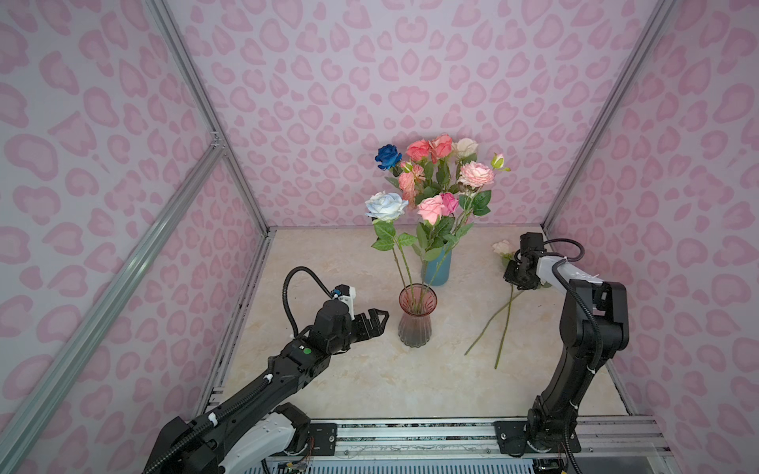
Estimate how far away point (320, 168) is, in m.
1.056
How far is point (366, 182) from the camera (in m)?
1.107
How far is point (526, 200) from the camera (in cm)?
116.9
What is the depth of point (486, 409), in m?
0.804
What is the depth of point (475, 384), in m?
0.839
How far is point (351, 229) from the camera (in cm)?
124.3
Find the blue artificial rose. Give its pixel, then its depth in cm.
(389, 157), 79.3 cm
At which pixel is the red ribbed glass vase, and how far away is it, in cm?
(417, 301), 82.3 cm
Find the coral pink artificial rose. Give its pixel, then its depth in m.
(417, 150), 0.814 m
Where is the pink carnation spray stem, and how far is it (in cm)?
(408, 180), 76.3 cm
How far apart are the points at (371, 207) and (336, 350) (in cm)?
32.5
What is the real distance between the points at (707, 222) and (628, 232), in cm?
20.9
